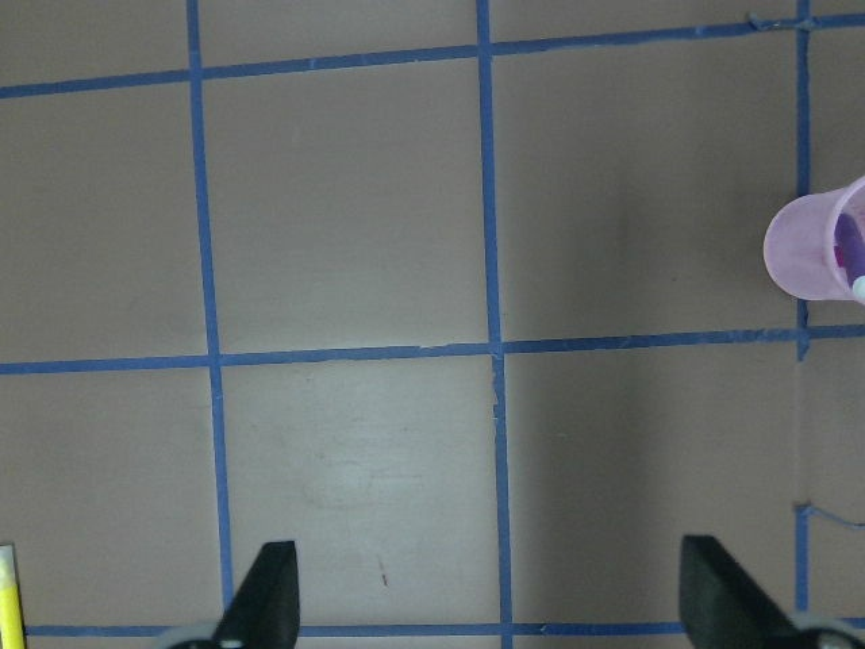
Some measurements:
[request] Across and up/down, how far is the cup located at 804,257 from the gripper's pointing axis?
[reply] 0.239 m right and 0.074 m up
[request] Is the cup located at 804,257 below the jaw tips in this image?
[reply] No
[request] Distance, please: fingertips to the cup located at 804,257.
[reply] Around 0.378 m
